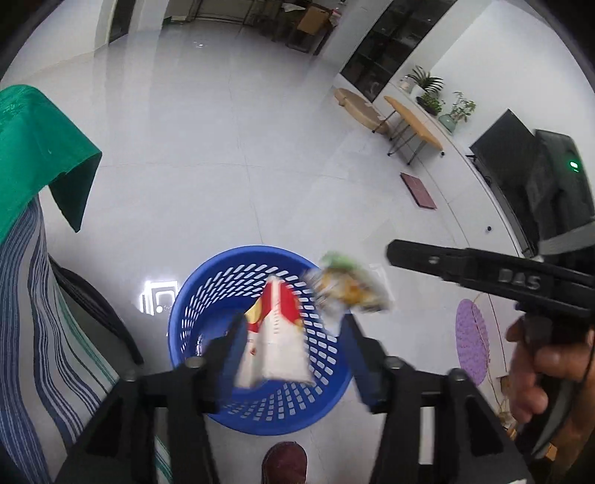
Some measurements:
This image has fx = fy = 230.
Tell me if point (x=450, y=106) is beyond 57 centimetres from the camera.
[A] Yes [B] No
A
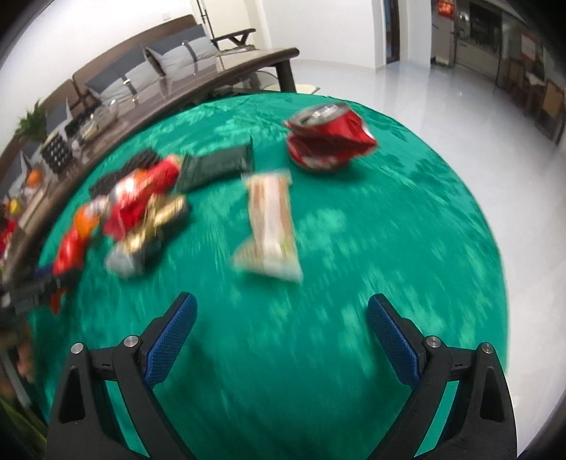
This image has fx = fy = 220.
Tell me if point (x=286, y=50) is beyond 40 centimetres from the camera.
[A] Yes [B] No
A
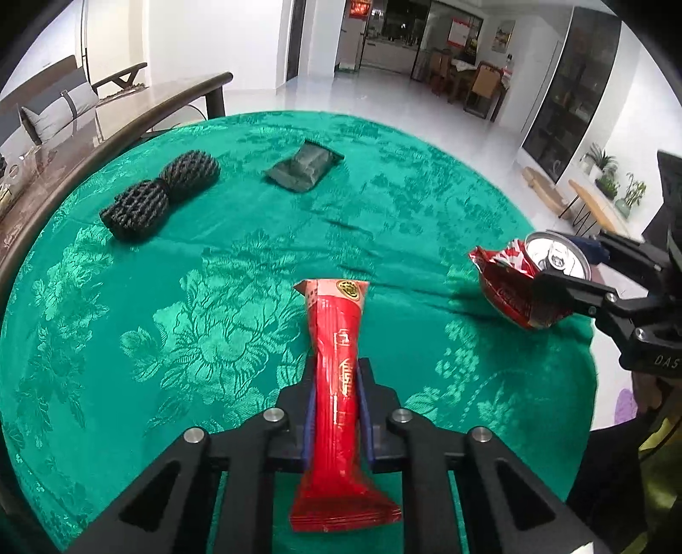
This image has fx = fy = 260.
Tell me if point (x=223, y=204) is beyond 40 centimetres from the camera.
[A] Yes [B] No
B
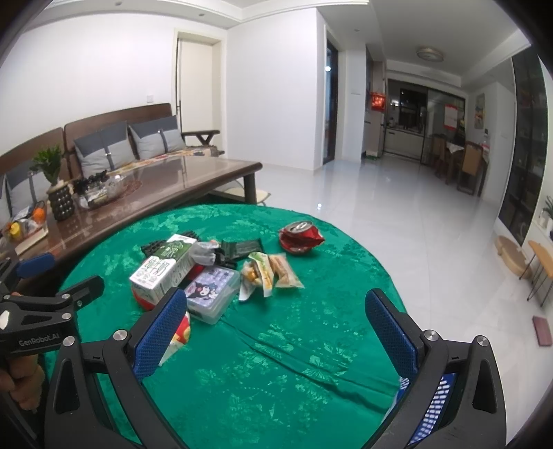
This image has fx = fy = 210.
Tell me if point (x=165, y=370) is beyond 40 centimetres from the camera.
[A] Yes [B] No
B
